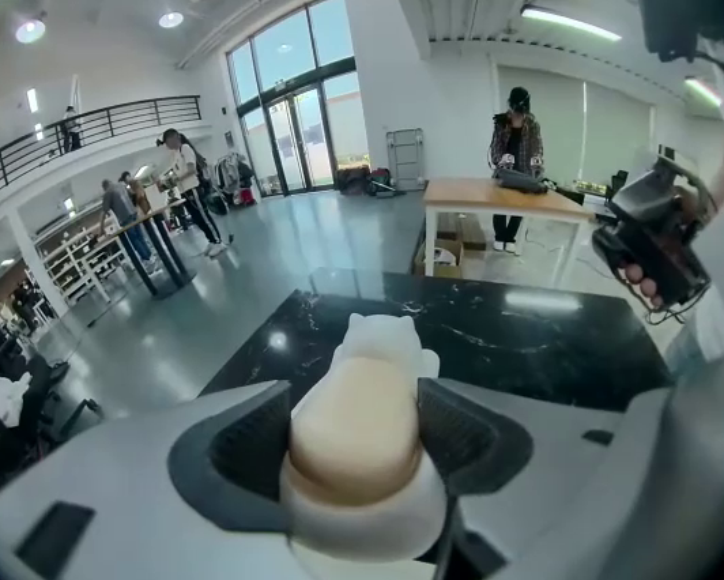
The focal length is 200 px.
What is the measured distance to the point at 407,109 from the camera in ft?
9.035

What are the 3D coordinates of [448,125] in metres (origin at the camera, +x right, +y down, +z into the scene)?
(1.466, -2.717, 2.709)

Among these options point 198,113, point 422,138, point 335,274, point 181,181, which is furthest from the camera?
point 198,113

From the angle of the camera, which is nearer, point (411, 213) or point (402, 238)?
point (402, 238)

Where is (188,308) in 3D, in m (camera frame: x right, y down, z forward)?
(-1.442, 0.170, 1.403)

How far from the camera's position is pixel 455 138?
9.140 feet

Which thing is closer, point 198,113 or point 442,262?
point 442,262

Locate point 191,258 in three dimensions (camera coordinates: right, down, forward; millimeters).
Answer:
(-2346, -417, 2306)

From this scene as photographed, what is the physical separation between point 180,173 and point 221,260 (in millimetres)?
1077

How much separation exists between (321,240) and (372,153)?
2.470 metres

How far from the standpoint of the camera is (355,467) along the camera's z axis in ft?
0.218

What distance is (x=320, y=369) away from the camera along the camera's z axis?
20.0 cm

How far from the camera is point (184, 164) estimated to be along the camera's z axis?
1.507 meters

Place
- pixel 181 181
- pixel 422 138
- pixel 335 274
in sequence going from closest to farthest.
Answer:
pixel 335 274 < pixel 181 181 < pixel 422 138

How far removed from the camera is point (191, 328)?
1207 millimetres

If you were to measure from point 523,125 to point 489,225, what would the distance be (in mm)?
1484

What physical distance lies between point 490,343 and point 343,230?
2.286 m

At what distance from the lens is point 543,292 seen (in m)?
0.231

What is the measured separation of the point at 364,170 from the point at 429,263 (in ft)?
10.117

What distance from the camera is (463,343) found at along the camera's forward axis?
0.196 meters

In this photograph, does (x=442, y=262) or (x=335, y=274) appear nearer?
(x=335, y=274)

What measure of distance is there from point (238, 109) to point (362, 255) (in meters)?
5.607

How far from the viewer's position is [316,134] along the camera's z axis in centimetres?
375.0
